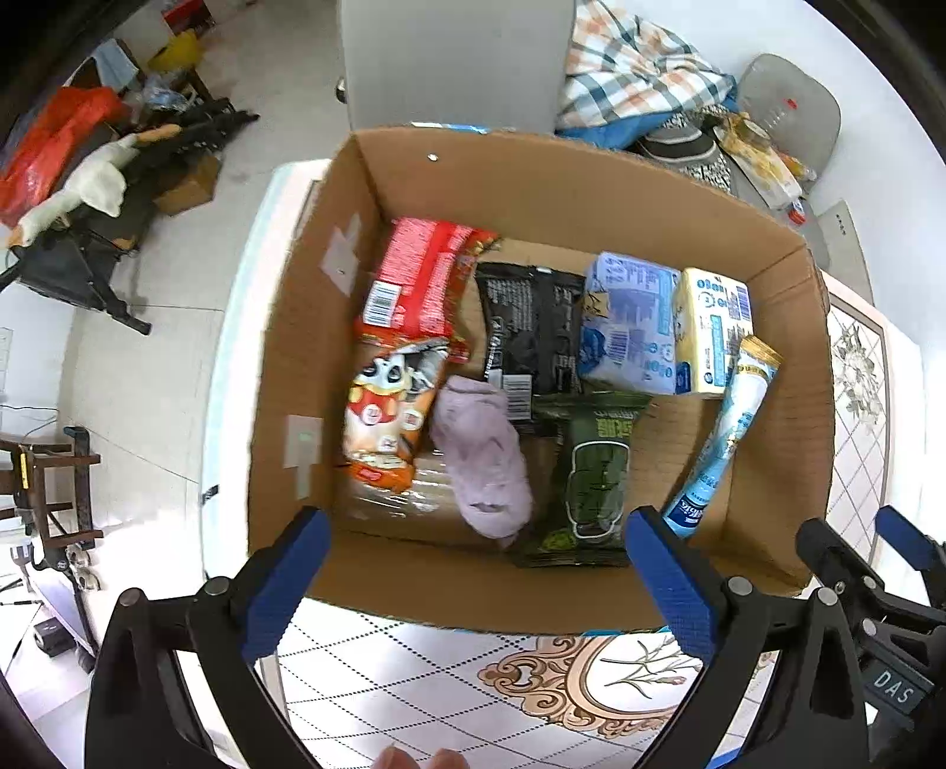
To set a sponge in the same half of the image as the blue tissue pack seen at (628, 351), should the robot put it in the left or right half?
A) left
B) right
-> B
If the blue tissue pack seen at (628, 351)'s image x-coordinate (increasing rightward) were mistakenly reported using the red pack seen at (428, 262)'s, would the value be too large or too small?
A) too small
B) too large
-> A
